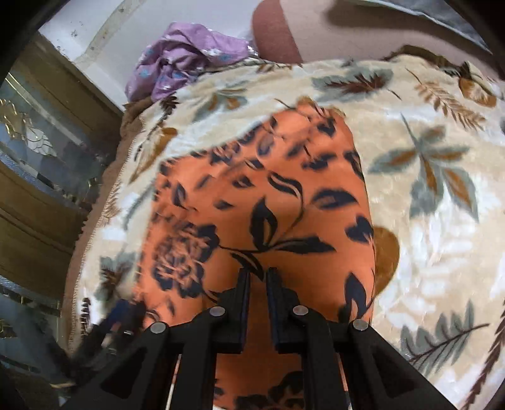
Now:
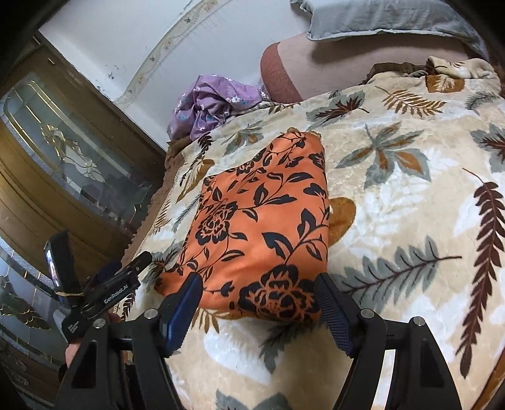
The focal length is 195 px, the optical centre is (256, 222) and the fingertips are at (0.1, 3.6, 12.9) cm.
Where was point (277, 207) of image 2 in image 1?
[299, 261]
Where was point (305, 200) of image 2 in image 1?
[350, 254]
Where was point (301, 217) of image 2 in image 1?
[345, 292]
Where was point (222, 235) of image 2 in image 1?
[193, 289]
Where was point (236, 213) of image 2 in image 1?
[218, 255]
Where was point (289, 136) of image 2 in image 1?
[305, 112]
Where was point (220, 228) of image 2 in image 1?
[188, 272]
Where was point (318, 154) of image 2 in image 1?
[355, 152]
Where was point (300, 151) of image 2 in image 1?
[328, 143]
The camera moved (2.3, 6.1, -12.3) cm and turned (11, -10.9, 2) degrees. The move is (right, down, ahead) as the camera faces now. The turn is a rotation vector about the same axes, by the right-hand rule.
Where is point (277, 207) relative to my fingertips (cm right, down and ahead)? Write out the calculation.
Match in image 1: (299, 261)
Lens distortion: small
With the camera's turn undone = (299, 261) rotated by (-11, 10.9, -2) degrees = (347, 304)
Parallax in y = 304 - 207 = 97 px
Pixels from centre = 304 - 222 = 82 px
Depth = (focal length × move down - pixels from centre × move ahead) / parallax = (195 × 6.1 - 82 × (-12.3)) / 97 = (1189.5 - (-1008.6)) / 97 = 2198.1 / 97 = 22.7 cm
Right of the camera = (x - centre x) × depth / focal length = (277 - 256) × 22.7 / 195 = 2.4 cm
Down from the camera = (y - centre y) × depth / focal length = (207 - 222) × 22.7 / 195 = -1.7 cm
From the fingertips = (right, down, depth) - fingertips = (2.4, -1.7, 22.7) - (0.1, 3.6, 12.9) = (2.3, -5.3, 9.8) cm
Is that point where the fingertips would close? no
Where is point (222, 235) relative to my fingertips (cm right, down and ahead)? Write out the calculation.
Match in image 1: (193, 289)
Lens distortion: small
With the camera's turn undone = (193, 289) rotated by (-11, 10.9, -2) degrees = (232, 332)
Parallax in y = 332 - 235 = 97 px
Pixels from centre = 332 - 222 = 110 px
Depth = (focal length × move down - pixels from centre × move ahead) / parallax = (195 × 6.1 - 110 × (-12.3)) / 97 = (1189.5 - (-1353)) / 97 = 2542.5 / 97 = 26.2 cm
Right of the camera = (x - centre x) × depth / focal length = (222 - 256) × 26.2 / 195 = -4.6 cm
Down from the camera = (y - centre y) × depth / focal length = (235 - 222) × 26.2 / 195 = 1.7 cm
From the fingertips = (right, down, depth) - fingertips = (-4.6, 1.7, 26.2) - (0.1, 3.6, 12.9) = (-4.7, -1.9, 13.3) cm
Is that point where the fingertips would close? no
